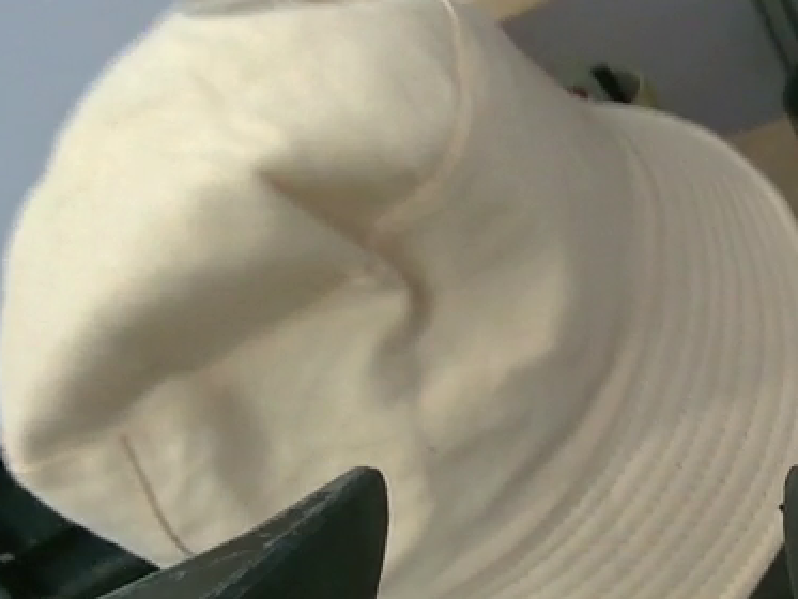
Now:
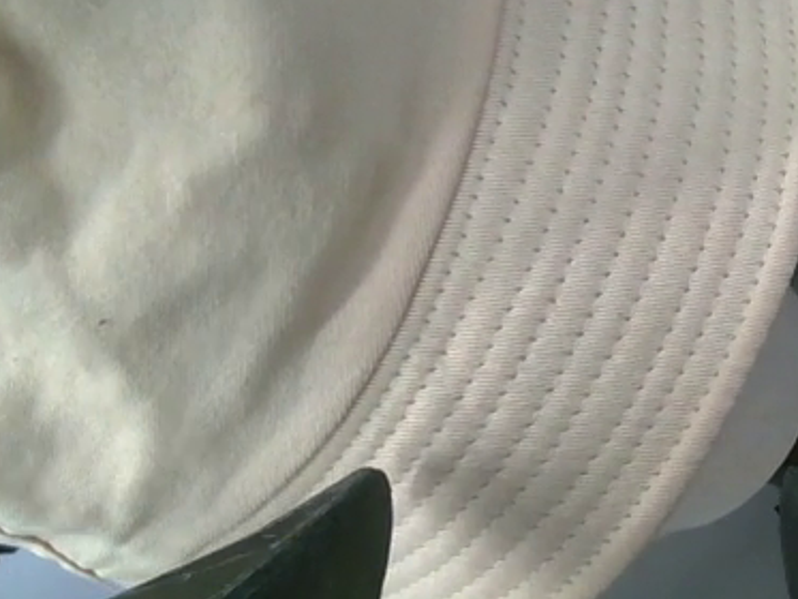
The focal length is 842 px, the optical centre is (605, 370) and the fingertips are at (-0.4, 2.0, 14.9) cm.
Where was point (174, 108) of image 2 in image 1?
[505, 329]
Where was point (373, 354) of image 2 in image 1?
[567, 486]
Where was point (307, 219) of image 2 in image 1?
[559, 402]
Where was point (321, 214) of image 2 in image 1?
[567, 401]
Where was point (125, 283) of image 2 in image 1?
[451, 428]
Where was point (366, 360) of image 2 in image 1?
[562, 491]
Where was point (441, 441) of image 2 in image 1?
[596, 550]
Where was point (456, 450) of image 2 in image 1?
[604, 557]
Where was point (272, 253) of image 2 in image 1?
[535, 420]
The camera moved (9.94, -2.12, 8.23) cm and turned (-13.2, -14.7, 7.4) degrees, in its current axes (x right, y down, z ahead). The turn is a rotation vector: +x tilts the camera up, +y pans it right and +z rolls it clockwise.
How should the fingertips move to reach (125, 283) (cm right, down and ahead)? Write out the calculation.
Same point in image 1: (451, 428)
Lens distortion: small
Corrected for the turn = (451, 428) rotated by (13.2, 14.7, -7.4) degrees = (665, 238)
Disparity in x = 665 - 125 = 540 px
Pixels from centre = 665 - 605 = 60 px
Depth = (focal length * move right - pixels from centre * move ahead) / disparity = (842 * 9.94 - 60 * 8.23) / 540 = (8369.48 - 493.8) / 540 = 7875.68 / 540 = 14.6 cm
Right of the camera = (x - centre x) * depth / focal length = (125 - 605) * 14.6 / 842 = -8.3 cm
Down from the camera = (y - centre y) * depth / focal length = (283 - 370) * 14.6 / 842 = -1.5 cm
Offset = (right, down, depth) - fingertips = (-8.3, -1.5, 14.6) - (-0.4, 2.0, 14.9) = (-7.9, -3.5, -0.3) cm
If I closed now, would that point be between the fingertips? no
